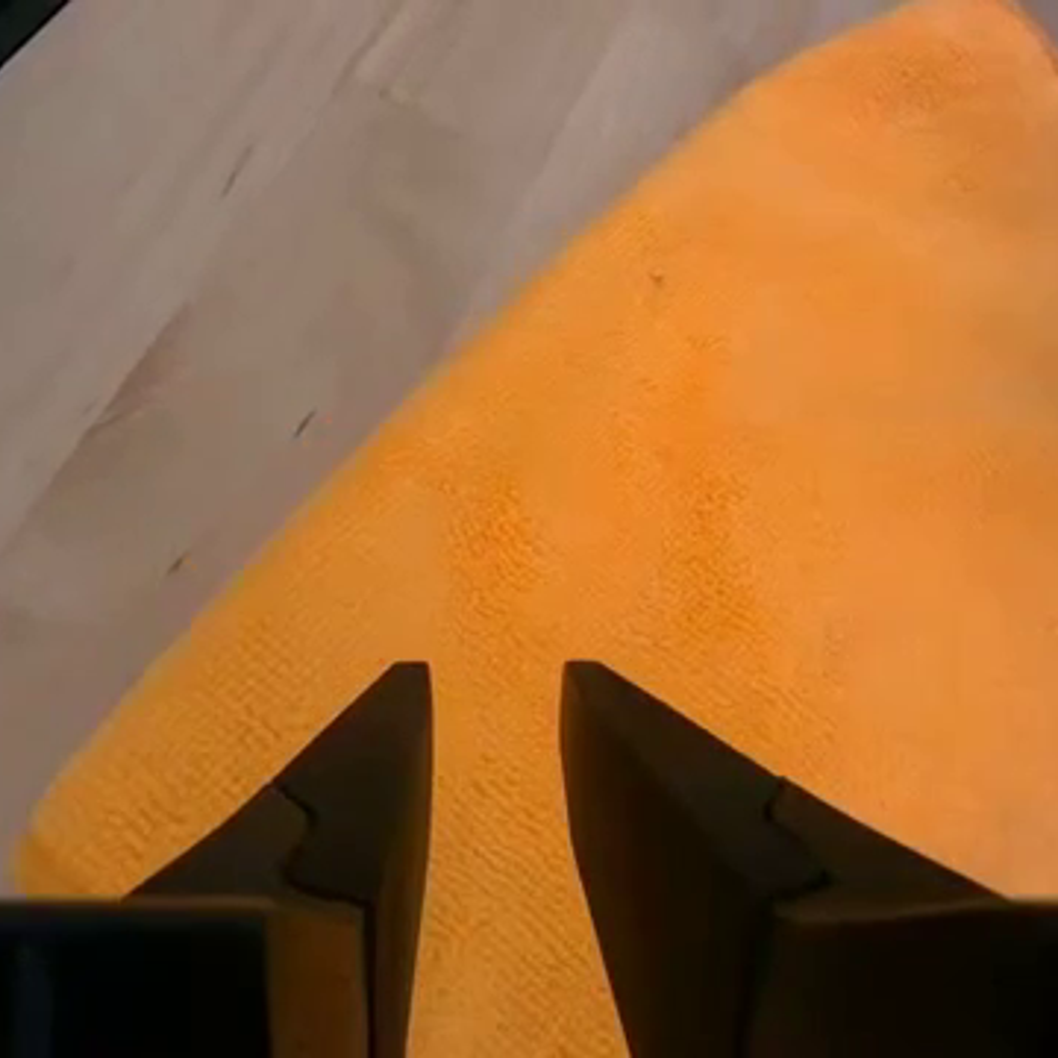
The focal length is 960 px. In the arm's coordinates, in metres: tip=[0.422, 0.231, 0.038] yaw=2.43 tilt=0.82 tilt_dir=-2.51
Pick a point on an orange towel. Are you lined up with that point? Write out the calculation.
Orange towel: at (886, 456)
Where the gripper would land if lowered vertically: (414, 777)
Gap right in the picture ≈ 0.099 m
Gap up in the picture ≈ 0.070 m
Picture right, in the arm's axes = (cos(yaw), sin(yaw)) = (cos(2.43), sin(2.43)) = (-0.757, 0.653)
Picture up, in the arm's axes = (-sin(yaw), cos(yaw)) = (-0.653, -0.757)
Move = gap right × picture right + gap up × picture up = 0.099 × (-0.757, 0.653) + 0.070 × (-0.653, -0.757) = (-0.121, 0.012) m
Target = tip + move = (0.422, 0.231) + (-0.121, 0.012) = (0.301, 0.243) m
Length of the move = √((-0.121)² + 0.012²) = 0.122 m
Lined up (within 0.02 m)? 0.122 ≥ 0.02, so no
